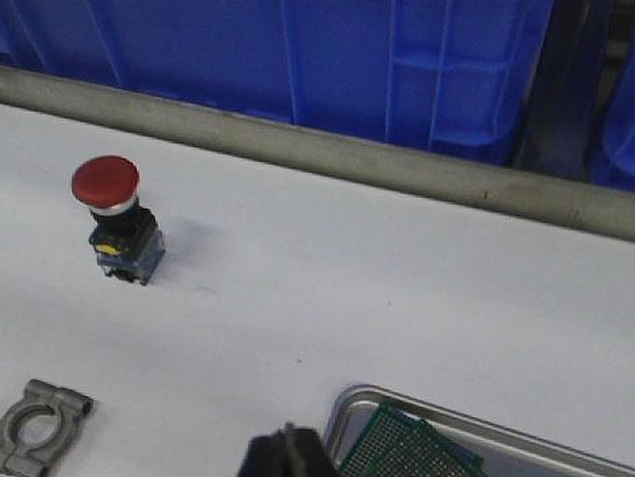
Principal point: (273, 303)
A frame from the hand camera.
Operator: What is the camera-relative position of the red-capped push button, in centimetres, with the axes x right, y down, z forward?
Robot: [-9.4, -6.8, 36.8]
